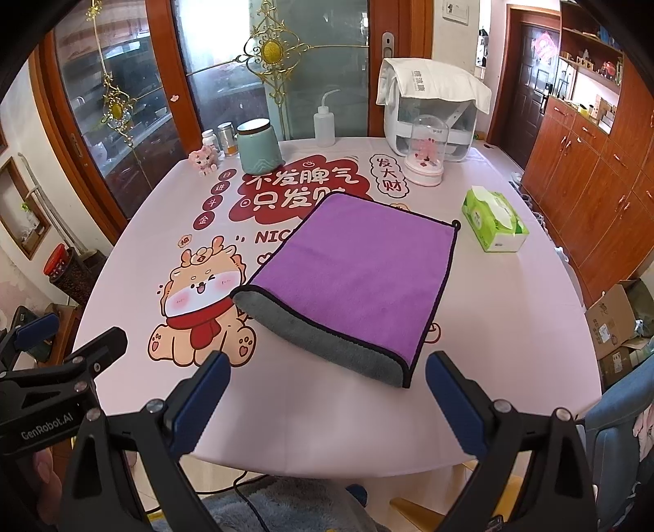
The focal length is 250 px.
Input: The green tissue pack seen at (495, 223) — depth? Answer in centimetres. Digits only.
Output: 38.6
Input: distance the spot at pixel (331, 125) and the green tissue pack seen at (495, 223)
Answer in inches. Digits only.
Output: 21.1
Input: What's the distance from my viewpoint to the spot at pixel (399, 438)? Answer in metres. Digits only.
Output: 0.262
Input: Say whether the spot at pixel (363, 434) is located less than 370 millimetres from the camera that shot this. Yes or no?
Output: Yes.
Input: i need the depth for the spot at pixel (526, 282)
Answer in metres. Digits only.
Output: 0.379
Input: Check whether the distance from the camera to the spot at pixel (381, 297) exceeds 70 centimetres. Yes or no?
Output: No.
